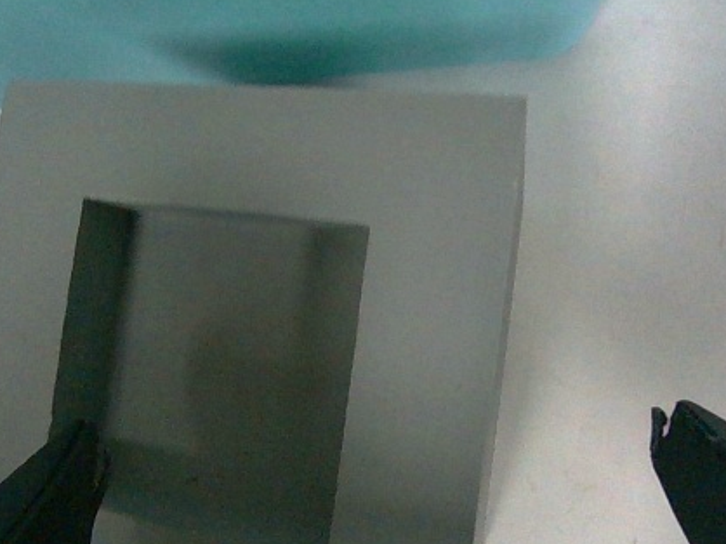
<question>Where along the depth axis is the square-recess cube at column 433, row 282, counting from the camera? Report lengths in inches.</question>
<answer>4.1 inches</answer>
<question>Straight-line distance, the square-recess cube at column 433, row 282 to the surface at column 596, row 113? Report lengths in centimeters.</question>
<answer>10.0 centimeters</answer>
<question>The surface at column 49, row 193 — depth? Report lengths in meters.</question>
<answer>0.121 meters</answer>
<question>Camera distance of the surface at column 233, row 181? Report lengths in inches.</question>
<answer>4.4 inches</answer>
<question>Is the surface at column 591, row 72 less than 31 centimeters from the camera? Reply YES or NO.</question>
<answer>YES</answer>
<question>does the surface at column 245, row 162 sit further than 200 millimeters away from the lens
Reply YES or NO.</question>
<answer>NO</answer>
